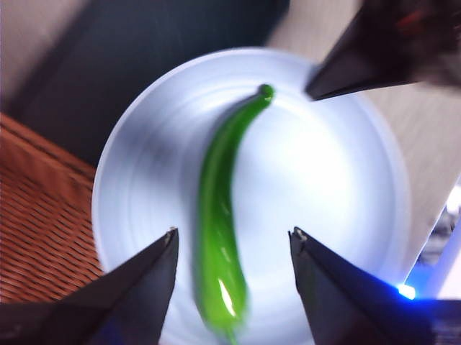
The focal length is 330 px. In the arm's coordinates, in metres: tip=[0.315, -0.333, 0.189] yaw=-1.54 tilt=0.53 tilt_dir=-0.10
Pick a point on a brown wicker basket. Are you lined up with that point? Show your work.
Brown wicker basket: pixel (48, 259)
Going straight down, the gripper lands at: (223, 232)
Offset right in the picture ≈ -0.145 m
Offset up in the picture ≈ -0.021 m
Picture right, in the arm's axes = (cos(yaw), sin(yaw)) = (cos(-1.54), sin(-1.54)) = (0.031, -1.000)
Picture up, in the arm's axes = (-sin(yaw), cos(yaw)) = (1.000, 0.031)
Move = offset right × picture right + offset up × picture up = -0.145 × (0.031, -1.000) + (-0.021) × (1.000, 0.031) = (-0.025, 0.144) m
Target = tip + move = (0.315, -0.333) + (-0.025, 0.144) = (0.290, -0.189) m
Length of the move = √((-0.025)² + 0.144²) = 0.146 m
Lined up (within 0.02 m)? 0.146 ≥ 0.02, so no
